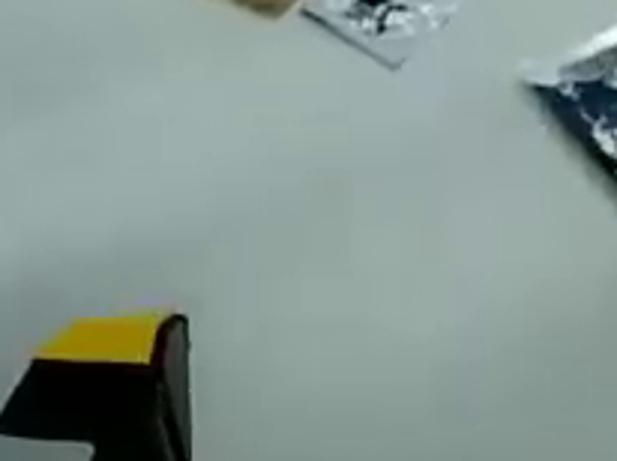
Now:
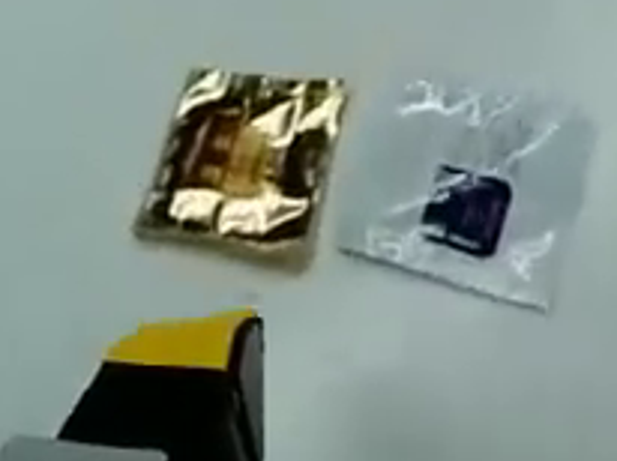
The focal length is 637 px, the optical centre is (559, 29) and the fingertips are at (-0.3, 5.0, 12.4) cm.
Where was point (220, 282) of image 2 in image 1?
[228, 11]
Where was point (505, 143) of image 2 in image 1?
out of view
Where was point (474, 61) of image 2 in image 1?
out of view
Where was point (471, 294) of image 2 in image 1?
[360, 49]
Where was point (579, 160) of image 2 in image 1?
[448, 5]
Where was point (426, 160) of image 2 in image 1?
out of view
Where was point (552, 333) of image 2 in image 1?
[391, 76]
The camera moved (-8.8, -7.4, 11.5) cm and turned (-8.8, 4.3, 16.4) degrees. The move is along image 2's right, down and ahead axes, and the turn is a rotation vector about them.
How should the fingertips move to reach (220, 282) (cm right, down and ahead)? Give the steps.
Same point in image 1: (228, 11)
Lens distortion: too large to triangulate
Depth: about 15.3 cm
Right of the camera: about -9.7 cm
Down from the camera: about 7.3 cm
Offset = (right, down, depth) - fingertips = (-9.7, 7.3, 15.3) - (-0.3, 5.0, 12.4) = (-9.4, 2.3, 2.9) cm
If I closed now, would that point be between the fingertips? no
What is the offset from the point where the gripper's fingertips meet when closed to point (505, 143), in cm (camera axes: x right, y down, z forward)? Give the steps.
Same point in image 1: out of view, so can't triangulate
Depth: about 18.4 cm
Right of the camera = (x - centre x) * depth / focal length = (505 - 559) * 18.4 / 637 = -1.6 cm
Down from the camera = (y - centre y) * depth / focal length = (143 - 29) * 18.4 / 637 = 3.3 cm
Offset = (right, down, depth) - fingertips = (-1.6, 3.3, 18.4) - (-0.3, 5.0, 12.4) = (-1.3, -1.7, 6.0) cm
If I closed now, would that point be between the fingertips? no
